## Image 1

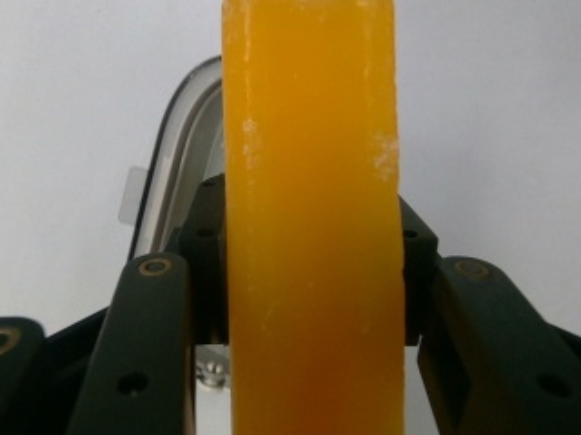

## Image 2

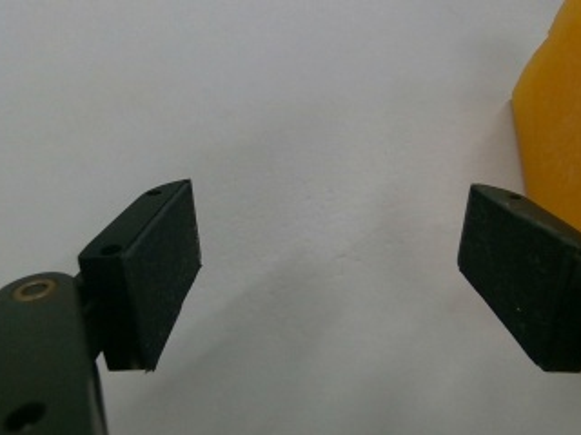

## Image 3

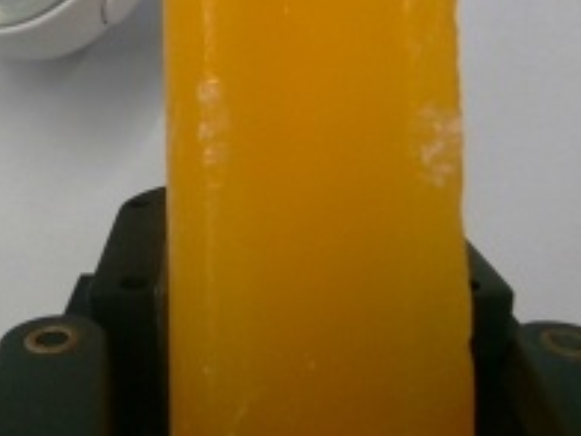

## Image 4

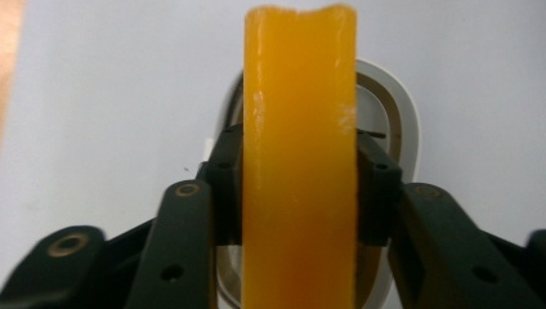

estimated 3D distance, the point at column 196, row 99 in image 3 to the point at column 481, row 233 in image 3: 6.3 inches.
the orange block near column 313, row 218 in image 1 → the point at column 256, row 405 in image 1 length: 1.4 inches.
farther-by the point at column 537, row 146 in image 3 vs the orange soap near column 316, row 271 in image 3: 5.8 inches.
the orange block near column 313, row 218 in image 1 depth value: 2.9 inches.
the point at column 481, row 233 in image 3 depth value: 8.4 inches.
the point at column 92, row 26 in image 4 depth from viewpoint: 7.3 inches.
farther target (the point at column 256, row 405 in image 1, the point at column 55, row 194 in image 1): The point at column 55, row 194 in image 1.
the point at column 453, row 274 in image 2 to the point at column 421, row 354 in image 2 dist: 1.2 inches.
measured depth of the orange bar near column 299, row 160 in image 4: 2.9 inches.
